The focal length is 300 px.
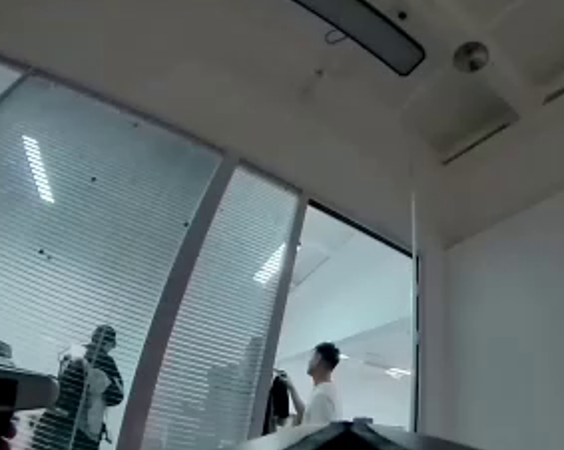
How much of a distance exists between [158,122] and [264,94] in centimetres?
60.9

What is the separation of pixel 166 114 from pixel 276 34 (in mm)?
1030

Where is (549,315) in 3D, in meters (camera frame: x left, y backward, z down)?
(-1.199, -0.978, 0.390)

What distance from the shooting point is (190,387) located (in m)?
0.94

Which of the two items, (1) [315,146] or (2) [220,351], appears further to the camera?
(1) [315,146]

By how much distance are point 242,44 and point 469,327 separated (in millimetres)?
2101

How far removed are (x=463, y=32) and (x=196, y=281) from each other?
192.1 cm

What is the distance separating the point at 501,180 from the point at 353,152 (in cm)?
99.8

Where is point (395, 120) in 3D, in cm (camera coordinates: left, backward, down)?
(-81.3, -211.6, -80.7)

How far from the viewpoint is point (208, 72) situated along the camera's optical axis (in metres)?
1.53

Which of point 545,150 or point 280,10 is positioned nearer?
point 545,150

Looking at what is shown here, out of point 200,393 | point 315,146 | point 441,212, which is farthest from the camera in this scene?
point 441,212

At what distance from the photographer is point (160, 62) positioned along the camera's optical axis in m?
1.43

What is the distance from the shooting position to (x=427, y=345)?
1416 mm

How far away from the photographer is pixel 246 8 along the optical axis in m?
1.79

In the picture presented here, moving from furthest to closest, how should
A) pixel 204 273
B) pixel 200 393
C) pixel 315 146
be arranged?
pixel 315 146
pixel 204 273
pixel 200 393

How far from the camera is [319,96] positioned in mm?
1837

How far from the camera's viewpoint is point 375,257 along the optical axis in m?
1.61

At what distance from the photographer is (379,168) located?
1797 mm

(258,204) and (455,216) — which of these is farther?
(455,216)

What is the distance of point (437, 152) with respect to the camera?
7.318 ft

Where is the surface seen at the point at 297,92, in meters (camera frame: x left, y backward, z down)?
(-0.072, -1.764, -0.786)

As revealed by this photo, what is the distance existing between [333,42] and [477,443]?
242.7cm
